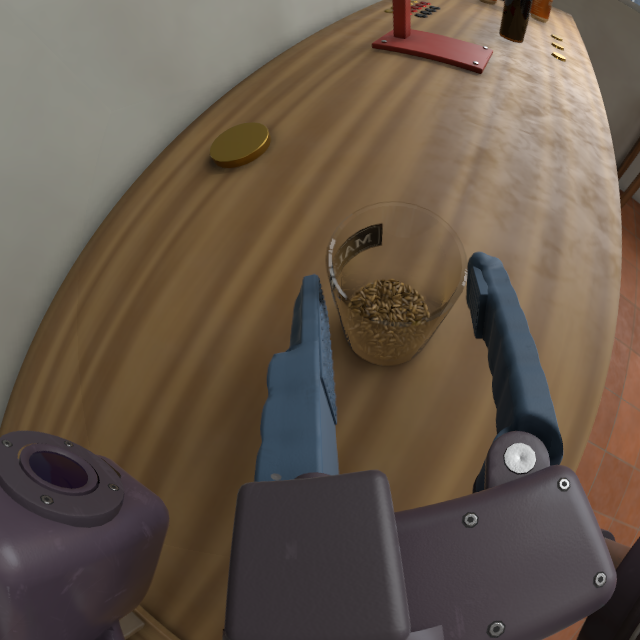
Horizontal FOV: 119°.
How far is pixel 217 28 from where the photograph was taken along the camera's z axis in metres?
0.299

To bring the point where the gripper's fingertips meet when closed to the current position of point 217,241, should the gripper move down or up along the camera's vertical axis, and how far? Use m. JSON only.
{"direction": "up", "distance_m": 0.062}

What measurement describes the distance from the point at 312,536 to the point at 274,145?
0.376m

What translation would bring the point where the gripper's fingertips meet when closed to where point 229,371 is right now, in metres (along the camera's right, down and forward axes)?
(-0.077, 0.058, 0.039)

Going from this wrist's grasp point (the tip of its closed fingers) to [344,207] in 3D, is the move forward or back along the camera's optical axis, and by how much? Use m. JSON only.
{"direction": "forward", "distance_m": 0.075}

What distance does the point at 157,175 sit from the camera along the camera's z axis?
1.139 feet

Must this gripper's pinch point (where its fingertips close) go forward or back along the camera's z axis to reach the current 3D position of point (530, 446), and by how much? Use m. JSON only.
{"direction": "back", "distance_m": 0.126}

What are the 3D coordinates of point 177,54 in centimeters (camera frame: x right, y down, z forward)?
(-19.8, -36.9, 28.4)

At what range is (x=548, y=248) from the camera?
0.234m

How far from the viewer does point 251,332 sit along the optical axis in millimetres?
251

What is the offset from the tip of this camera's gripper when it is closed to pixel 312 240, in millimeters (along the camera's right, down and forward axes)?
(-10, -56, 67)

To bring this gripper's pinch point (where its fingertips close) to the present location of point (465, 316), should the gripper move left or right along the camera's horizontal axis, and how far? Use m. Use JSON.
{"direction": "right", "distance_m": 0.113}

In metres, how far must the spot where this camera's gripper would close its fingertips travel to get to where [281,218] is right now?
0.122

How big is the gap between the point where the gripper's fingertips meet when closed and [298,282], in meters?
0.062

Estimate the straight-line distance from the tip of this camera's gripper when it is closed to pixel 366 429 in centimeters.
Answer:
10.0

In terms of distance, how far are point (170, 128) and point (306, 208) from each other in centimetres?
28.0

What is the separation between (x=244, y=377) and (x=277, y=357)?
0.386ft

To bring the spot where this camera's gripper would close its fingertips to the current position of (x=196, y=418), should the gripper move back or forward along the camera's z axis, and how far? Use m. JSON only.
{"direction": "forward", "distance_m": 0.030}

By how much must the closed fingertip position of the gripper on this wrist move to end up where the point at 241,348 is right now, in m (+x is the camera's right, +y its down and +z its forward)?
(-0.067, 0.039, 0.044)

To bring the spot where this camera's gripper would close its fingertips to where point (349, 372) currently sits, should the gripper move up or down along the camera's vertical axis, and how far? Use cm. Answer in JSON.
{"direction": "down", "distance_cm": 5.5}
